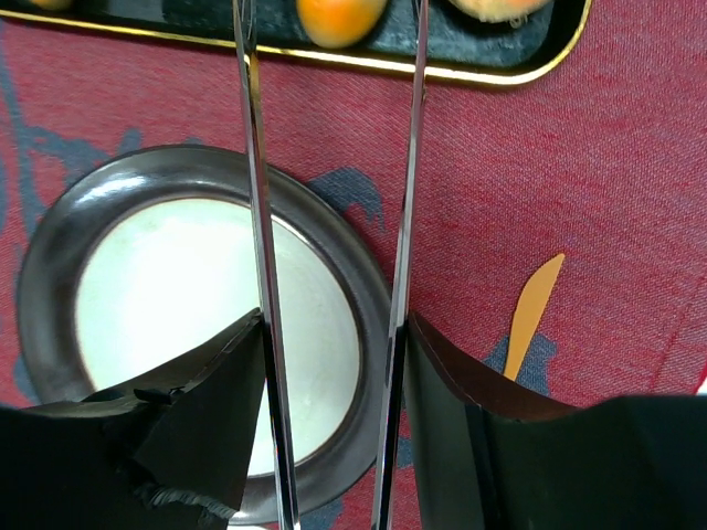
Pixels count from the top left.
**Tell me the distance from the viewpoint to the dark-rimmed plate at <44, 254>. [meters]**
0.235 m

**What's the depth of the orange knife at <534, 313> in this frame in meters?**
0.230 m

**how far away is pixel <0, 388> from the camera in this shot
[meters]**
0.293 m

**Depth of pixel <117, 352> from the viewer in meters?**
0.264 m

**How far is pixel <148, 64> from where the picture was taken in meters?**
0.224 m

**Pixel <683, 126> closer than 0.09 m to the lens? Answer yes or no.**
No

**How far from the camera would you say pixel <377, 233> is in meters?**
0.232 m

